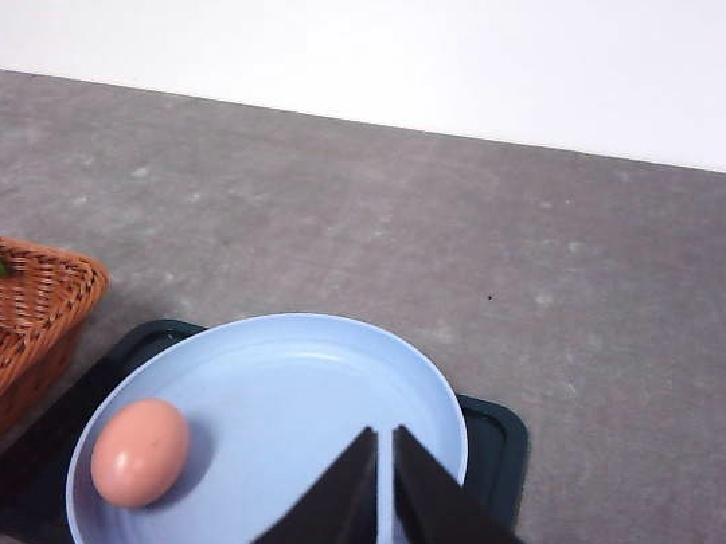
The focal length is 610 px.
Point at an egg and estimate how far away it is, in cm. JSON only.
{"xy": [140, 451], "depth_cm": 28.9}
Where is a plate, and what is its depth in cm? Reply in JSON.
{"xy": [291, 409], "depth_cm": 35.9}
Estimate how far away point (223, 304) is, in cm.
44.9
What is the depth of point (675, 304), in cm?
46.0
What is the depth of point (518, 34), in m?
0.618
